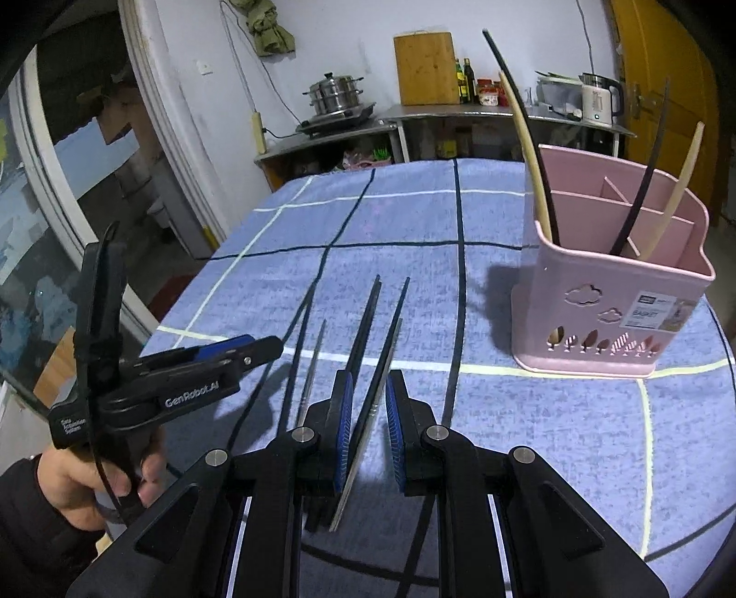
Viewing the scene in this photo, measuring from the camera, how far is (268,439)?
198 mm

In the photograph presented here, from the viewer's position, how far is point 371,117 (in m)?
1.119

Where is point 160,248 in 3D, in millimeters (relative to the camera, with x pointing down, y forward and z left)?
(-711, 2593, 2371)

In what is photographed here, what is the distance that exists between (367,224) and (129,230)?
3557mm

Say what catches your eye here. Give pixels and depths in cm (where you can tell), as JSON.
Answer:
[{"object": "pink utensil holder", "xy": [617, 295]}, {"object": "chopstick", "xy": [384, 354], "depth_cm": 23.1}]

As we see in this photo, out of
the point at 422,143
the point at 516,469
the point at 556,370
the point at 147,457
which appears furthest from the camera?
the point at 422,143

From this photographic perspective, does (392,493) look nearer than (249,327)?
Yes

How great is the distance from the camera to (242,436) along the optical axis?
204 mm

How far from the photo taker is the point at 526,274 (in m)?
0.179

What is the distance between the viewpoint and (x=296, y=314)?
0.291m

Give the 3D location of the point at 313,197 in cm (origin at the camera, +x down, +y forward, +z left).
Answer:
(-21.4, 50.6, 9.9)

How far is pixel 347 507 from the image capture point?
0.152 m

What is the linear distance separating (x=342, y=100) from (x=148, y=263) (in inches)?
106.17

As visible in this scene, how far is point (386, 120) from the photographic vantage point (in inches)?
39.69

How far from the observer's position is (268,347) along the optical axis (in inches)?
7.81

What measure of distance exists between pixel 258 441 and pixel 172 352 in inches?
3.89

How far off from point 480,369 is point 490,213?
23.4cm
